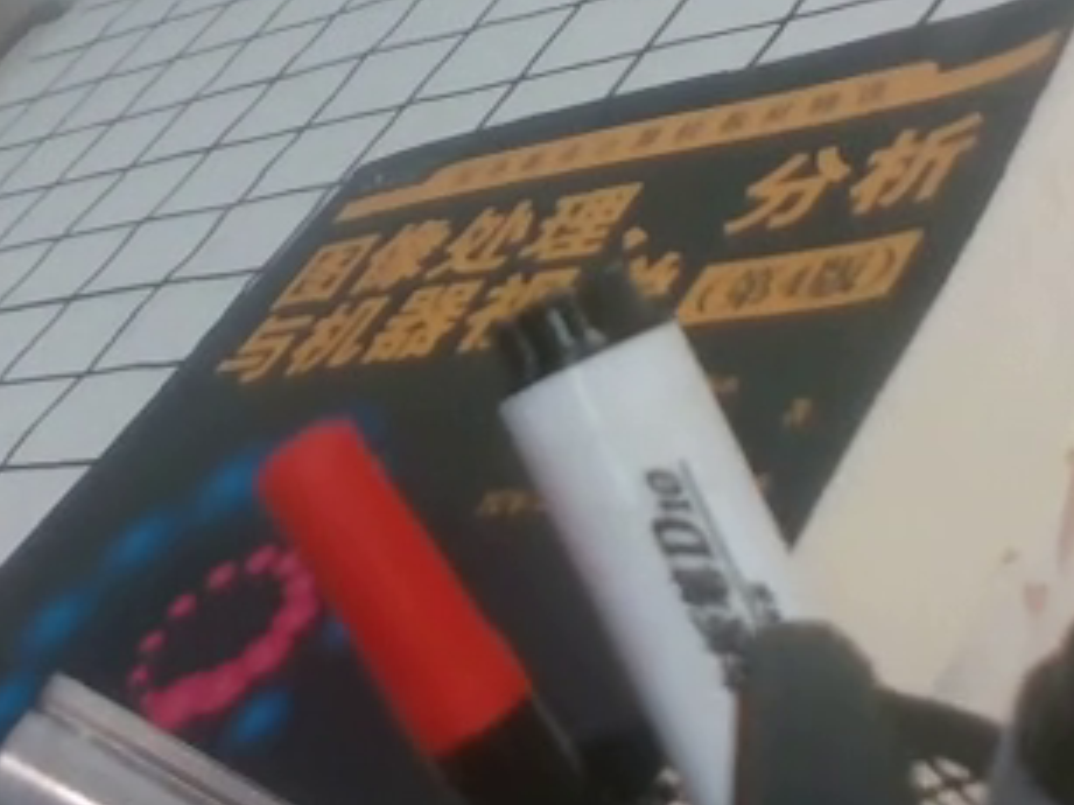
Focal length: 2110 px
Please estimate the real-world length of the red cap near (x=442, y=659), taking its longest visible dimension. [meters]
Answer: I'd say 0.026 meters.
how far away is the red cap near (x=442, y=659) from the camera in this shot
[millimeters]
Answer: Looks like 161 millimeters.
